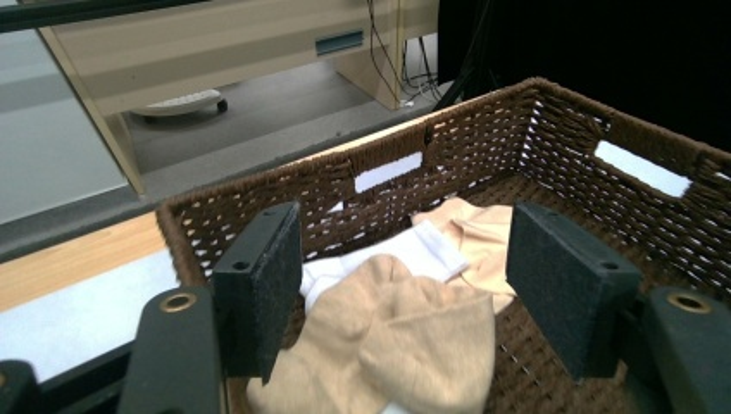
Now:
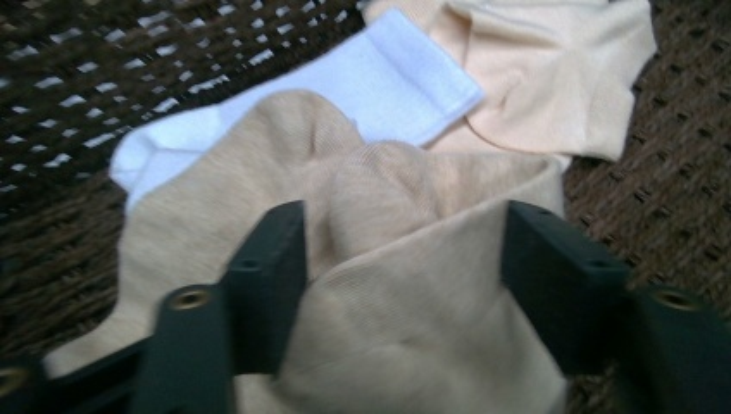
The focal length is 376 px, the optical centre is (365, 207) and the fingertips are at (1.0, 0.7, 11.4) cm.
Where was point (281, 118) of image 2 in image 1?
[379, 264]
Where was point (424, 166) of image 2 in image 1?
[436, 288]
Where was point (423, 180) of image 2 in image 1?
[434, 293]
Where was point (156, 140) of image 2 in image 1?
[310, 271]
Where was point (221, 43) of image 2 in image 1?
[347, 230]
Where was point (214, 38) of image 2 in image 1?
[345, 228]
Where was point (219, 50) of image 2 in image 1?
[344, 232]
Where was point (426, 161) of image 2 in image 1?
[437, 286]
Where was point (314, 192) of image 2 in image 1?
[390, 295]
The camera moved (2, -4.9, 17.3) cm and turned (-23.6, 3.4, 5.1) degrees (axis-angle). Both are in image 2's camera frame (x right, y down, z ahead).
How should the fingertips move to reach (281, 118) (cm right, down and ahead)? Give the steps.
Same point in image 1: (379, 264)
Lens distortion: small
Without the rotation = (379, 264) rotated by (23.6, -3.4, -5.1) degrees = (354, 106)
Parallax in x = 354 - 281 = 73 px
Pixels from centre = 354 - 365 = -11 px
Depth = (focal length * move right - pixels from centre * move ahead) / parallax = (376 * 2 - (-11) * 17.3) / 73 = (752 - (-190.3)) / 73 = 942.3 / 73 = 12.9 cm
Right of the camera = (x - centre x) * depth / focal length = (281 - 365) * 12.9 / 376 = -2.9 cm
Down from the camera = (y - centre y) * depth / focal length = (118 - 207) * 12.9 / 376 = -3.1 cm
Offset = (right, down, depth) - fingertips = (-2.9, -3.1, 12.9) - (1.0, 0.7, 11.4) = (-3.9, -3.8, 1.5) cm
Would the fingertips close on that exact spot? no
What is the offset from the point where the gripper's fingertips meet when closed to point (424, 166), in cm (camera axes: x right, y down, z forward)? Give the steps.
Same point in image 1: (436, 288)
Lens distortion: too large to triangulate
Depth by eye ~ 10.5 cm
Right of the camera = (x - centre x) * depth / focal length = (424 - 365) * 10.5 / 376 = 1.6 cm
Down from the camera = (y - centre y) * depth / focal length = (166 - 207) * 10.5 / 376 = -1.1 cm
Offset = (right, down, depth) - fingertips = (1.6, -1.1, 10.5) - (1.0, 0.7, 11.4) = (0.6, -1.8, -0.9) cm
Would the fingertips close on that exact spot? no
